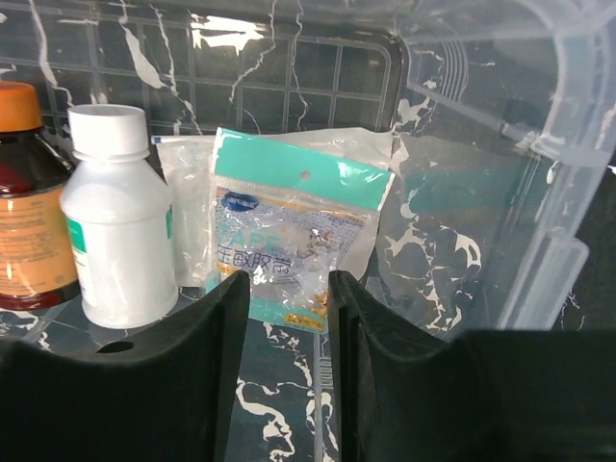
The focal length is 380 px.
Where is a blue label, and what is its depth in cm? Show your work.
Pixel: (234, 201)
Endpoints: (222, 199), (257, 205)
Apparent size = √((257 − 222)² + (205 − 199)²) = 36 px
Real size ≈ 1.6 cm
Depth = focal length × real size ÷ apparent size = 380 × 1.6 ÷ 36 = 16.9 cm
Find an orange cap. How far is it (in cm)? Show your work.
Pixel: (20, 113)
Endpoints: (21, 83), (21, 130)
Apparent size = 130 − 83 = 47 px
Real size ≈ 1.9 cm
Depth = focal length × real size ÷ apparent size = 380 × 1.9 ÷ 47 = 15.4 cm
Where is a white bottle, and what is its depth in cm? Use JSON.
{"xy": [116, 201], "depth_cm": 15.9}
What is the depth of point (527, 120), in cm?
18.5
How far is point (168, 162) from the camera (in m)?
0.175
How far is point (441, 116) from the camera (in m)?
0.184
